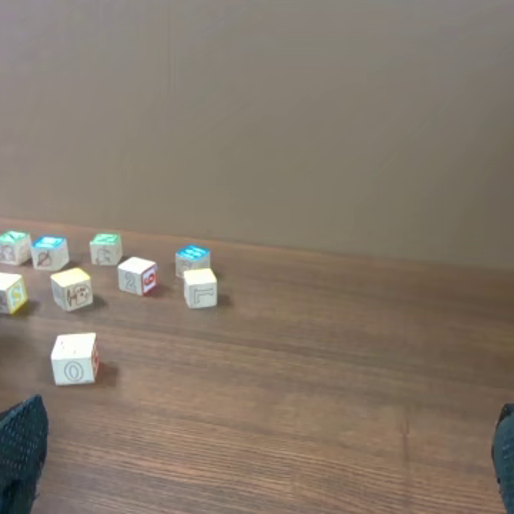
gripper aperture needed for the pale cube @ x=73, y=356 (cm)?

3

